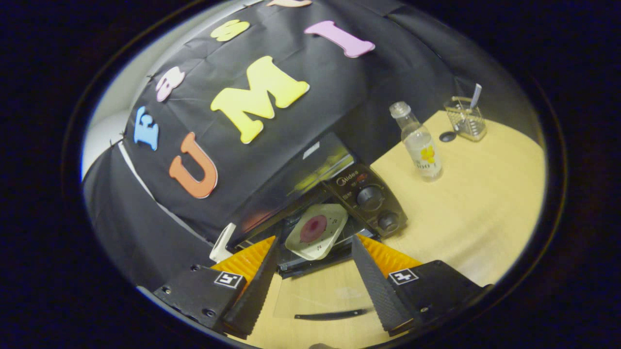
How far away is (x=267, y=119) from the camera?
546 mm

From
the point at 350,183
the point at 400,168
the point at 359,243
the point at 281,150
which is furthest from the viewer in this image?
the point at 281,150

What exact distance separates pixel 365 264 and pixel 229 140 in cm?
66.0

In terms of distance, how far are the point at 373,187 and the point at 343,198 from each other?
43mm

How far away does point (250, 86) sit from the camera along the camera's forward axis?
0.484m

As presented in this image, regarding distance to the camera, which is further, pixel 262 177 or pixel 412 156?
pixel 262 177

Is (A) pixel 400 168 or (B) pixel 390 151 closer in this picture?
(A) pixel 400 168

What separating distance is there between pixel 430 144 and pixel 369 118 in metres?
0.350

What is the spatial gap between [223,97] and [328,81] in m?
0.435

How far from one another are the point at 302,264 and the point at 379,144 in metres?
0.551

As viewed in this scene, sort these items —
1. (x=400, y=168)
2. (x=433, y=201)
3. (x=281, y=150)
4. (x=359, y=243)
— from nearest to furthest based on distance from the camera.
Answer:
(x=359, y=243)
(x=433, y=201)
(x=400, y=168)
(x=281, y=150)

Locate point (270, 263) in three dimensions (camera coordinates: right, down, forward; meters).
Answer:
(-0.033, 0.079, 0.107)

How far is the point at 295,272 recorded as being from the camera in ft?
1.019

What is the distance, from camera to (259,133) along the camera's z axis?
566 mm

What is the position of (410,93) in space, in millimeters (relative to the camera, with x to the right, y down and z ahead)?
(413, -403, 456)

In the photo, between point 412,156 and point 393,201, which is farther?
point 412,156

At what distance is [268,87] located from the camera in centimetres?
48.9

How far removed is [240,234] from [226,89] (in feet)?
2.060

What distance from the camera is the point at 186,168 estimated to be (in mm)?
625

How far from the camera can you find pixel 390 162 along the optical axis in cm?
44.0

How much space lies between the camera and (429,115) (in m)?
0.483

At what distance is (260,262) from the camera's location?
0.095 metres

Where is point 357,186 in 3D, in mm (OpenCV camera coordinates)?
(59, 11, 193)
